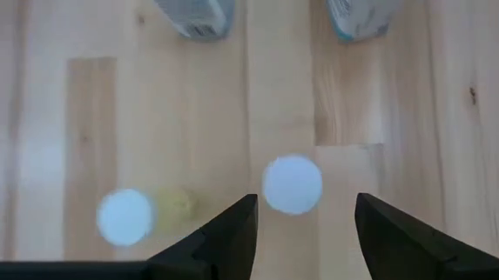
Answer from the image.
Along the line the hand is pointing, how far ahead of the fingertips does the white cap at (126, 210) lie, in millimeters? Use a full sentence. Counting only the direction the gripper points, the white cap at (126, 210) is ahead of the jaw tips by 16 millimeters.
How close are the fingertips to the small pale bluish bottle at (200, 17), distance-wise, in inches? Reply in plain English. Straight-line range from the fingertips to the small pale bluish bottle at (200, 17): 5.2 inches.
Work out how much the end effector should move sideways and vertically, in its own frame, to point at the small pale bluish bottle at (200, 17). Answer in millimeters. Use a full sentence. To line the gripper up with the small pale bluish bottle at (200, 17) in its own frame, it should move 59 millimeters left and 75 millimeters up.
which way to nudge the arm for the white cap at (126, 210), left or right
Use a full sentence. The white cap at (126, 210) lies to the gripper's left.
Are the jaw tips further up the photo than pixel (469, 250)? Yes.
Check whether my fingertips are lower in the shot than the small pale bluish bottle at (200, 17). Yes.
